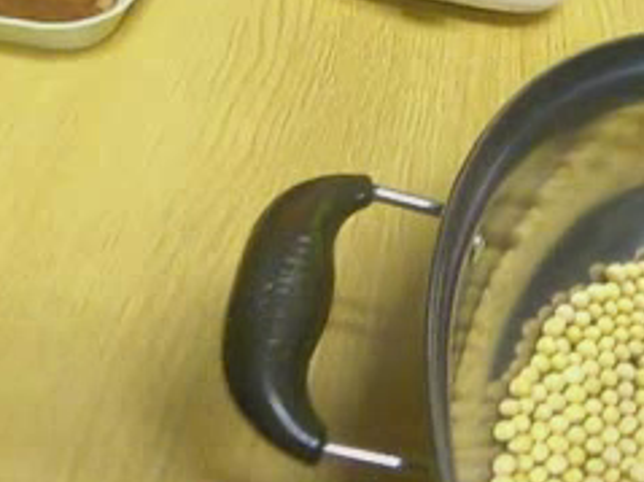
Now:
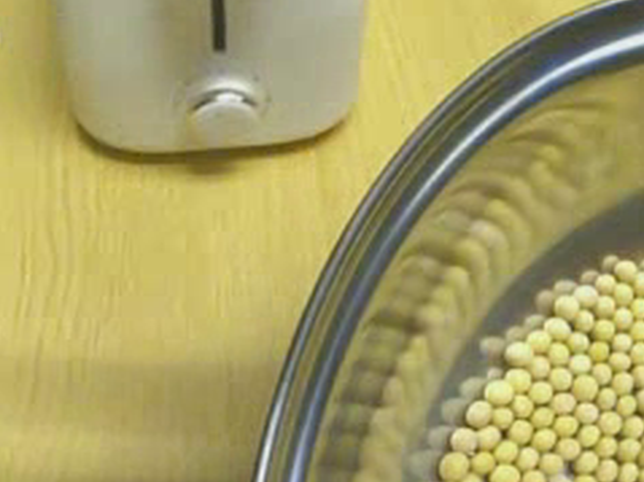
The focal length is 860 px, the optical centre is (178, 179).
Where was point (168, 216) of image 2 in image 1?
[375, 42]
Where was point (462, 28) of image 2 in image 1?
out of view
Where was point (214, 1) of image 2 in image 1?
out of view
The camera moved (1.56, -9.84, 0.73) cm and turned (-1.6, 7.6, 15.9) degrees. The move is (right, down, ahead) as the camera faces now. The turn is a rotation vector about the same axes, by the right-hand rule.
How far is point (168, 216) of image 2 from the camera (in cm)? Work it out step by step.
Same point in image 1: (375, 42)
Lens distortion: too large to triangulate
Depth ≈ 32.2 cm
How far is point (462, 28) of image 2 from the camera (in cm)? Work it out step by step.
Same point in image 1: out of view, so can't triangulate
Depth ≈ 39.5 cm
